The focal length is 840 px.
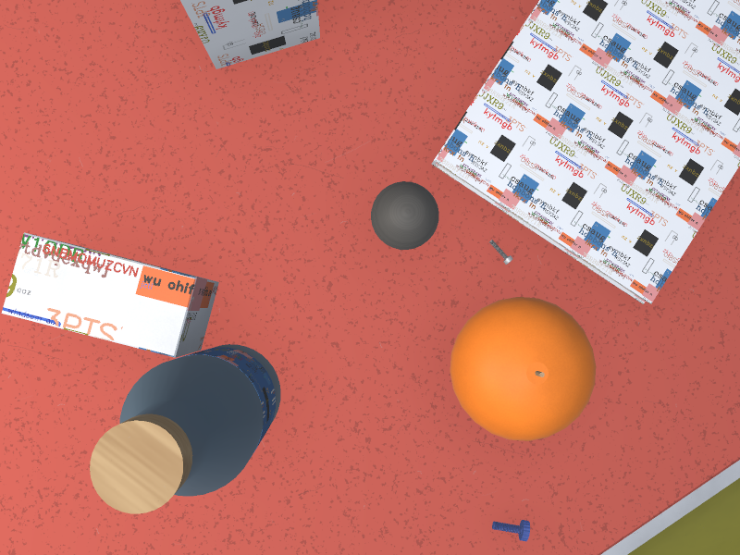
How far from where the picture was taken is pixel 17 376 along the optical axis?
49.7 centimetres

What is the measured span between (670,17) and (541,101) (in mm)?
94

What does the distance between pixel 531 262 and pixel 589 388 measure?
94 millimetres

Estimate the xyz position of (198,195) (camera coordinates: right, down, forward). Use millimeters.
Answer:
(-104, -49, 505)

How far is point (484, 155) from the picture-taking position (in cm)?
49.8

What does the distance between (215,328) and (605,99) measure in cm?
27.2

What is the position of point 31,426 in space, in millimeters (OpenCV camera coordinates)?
(-201, 89, 496)

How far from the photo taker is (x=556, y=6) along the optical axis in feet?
1.65

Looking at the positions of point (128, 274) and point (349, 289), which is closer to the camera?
point (128, 274)

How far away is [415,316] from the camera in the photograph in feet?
1.66

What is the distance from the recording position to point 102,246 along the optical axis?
50.2 centimetres

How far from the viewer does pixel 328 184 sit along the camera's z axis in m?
0.51

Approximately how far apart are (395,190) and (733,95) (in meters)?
0.22

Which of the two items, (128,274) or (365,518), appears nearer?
(128,274)

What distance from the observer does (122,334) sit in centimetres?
42.2

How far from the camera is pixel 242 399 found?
357mm
